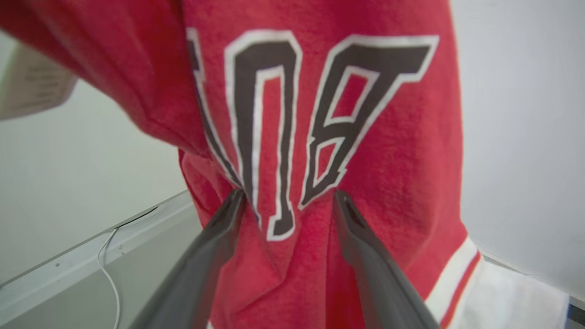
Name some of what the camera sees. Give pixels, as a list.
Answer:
- jersey (389, 137)

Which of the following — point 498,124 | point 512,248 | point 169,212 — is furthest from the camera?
point 169,212

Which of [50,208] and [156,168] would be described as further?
[156,168]

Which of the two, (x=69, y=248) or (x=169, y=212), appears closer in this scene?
(x=69, y=248)

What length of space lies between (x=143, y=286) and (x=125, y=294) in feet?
0.130

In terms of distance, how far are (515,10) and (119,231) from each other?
3.382ft

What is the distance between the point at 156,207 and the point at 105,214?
0.434 ft

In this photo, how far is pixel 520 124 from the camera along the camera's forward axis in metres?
0.429

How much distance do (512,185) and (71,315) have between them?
1.054 m

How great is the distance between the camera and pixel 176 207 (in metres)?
0.728

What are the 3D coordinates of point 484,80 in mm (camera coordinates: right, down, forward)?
(398, -211, 442)

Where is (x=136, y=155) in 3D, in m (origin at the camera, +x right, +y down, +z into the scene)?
(-0.420, -0.076, 0.597)

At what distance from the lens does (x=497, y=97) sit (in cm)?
43.8

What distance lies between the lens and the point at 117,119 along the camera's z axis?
53.4cm

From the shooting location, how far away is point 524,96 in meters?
0.407

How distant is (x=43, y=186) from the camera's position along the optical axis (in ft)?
1.508

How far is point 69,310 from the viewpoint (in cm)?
49.7

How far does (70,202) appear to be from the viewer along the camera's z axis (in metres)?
0.513
